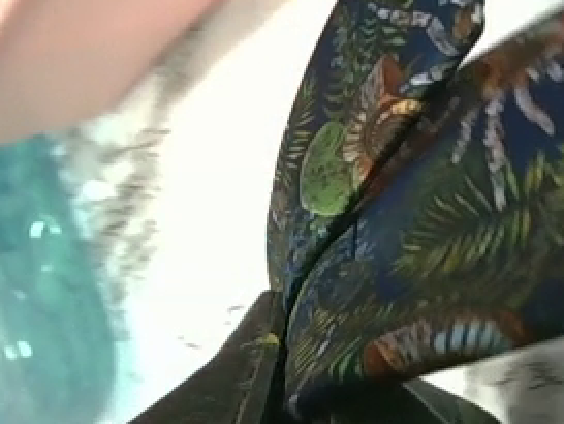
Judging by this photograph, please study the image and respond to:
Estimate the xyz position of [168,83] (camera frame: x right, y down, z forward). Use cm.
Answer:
(-4.2, -4.8, 30.5)

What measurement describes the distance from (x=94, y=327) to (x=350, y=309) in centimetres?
34.1

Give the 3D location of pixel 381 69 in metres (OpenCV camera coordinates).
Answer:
(0.014, -0.020, 0.115)

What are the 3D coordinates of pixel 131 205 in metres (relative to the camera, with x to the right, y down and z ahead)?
(-0.064, -0.003, 0.354)

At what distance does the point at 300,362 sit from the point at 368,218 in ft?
0.070

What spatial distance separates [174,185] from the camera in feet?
1.050

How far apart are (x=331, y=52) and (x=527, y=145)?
4.0cm

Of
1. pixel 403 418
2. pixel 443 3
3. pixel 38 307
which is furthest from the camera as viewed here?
pixel 38 307

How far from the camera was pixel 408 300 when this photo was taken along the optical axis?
0.096 metres

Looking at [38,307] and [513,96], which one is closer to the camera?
[513,96]

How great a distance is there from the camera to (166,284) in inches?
13.71

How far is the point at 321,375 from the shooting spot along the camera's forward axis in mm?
97

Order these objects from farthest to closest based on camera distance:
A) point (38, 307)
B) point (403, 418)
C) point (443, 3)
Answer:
point (38, 307) > point (443, 3) > point (403, 418)

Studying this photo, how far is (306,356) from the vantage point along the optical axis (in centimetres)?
10.1

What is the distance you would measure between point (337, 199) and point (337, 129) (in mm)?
12

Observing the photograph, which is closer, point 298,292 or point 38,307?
point 298,292

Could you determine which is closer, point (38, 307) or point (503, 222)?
point (503, 222)

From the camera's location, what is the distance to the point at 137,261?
36.5cm

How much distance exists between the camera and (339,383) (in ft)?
0.311

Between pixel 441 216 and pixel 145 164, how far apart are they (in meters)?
0.247

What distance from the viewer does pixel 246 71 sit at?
0.264 meters

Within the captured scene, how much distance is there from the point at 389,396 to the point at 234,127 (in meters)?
0.194

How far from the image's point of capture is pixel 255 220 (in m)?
0.282
